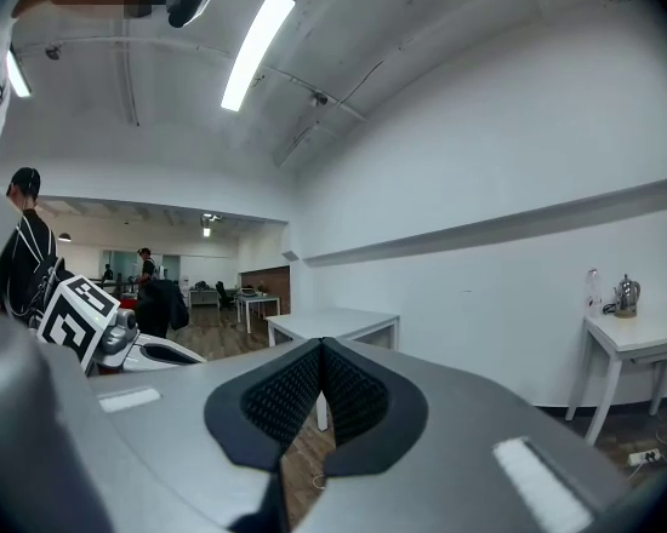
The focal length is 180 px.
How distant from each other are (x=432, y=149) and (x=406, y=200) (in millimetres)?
503

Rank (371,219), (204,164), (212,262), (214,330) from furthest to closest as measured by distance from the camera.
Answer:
1. (212,262)
2. (214,330)
3. (204,164)
4. (371,219)

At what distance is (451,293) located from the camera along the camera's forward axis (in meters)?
1.381

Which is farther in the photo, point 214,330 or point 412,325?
point 214,330

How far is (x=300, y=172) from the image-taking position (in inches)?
118.95

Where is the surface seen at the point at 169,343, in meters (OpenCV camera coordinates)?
(-0.201, 0.100, 0.171)

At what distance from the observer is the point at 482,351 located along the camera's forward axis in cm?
116.0

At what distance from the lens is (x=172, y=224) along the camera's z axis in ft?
14.603

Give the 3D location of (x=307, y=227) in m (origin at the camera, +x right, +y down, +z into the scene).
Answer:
(-0.413, -0.624, 2.828)

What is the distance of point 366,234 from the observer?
190.1 cm

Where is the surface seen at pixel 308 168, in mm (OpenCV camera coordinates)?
(-412, -1644, 2806)

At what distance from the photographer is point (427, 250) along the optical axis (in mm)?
1538

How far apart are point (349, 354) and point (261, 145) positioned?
337.0 cm

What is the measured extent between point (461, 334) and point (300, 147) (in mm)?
2994

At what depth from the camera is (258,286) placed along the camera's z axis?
457.2 cm

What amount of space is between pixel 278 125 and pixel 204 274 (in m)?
5.036

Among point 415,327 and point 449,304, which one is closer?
point 449,304

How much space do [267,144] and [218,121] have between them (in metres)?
0.850

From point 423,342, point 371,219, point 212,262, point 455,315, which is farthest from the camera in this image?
point 212,262

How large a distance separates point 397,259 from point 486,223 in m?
0.875

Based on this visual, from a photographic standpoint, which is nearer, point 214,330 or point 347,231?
point 347,231

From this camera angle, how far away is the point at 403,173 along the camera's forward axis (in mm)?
1525

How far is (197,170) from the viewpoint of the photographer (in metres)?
2.038
